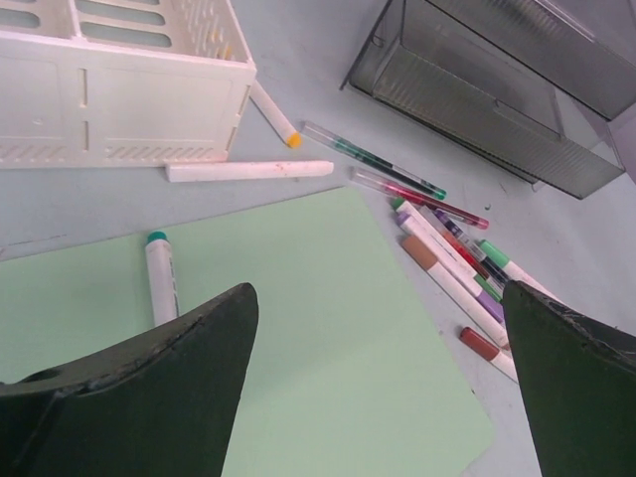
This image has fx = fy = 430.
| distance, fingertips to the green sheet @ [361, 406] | 142 millimeters. |
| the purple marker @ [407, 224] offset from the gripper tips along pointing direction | 151 millimeters. |
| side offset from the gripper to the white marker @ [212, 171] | 112 millimeters left. |
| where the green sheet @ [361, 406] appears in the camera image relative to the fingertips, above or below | Below. |
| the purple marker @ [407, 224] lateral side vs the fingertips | Right. |
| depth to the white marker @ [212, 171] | 284 millimeters. |
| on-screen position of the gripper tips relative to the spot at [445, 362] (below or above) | Above. |
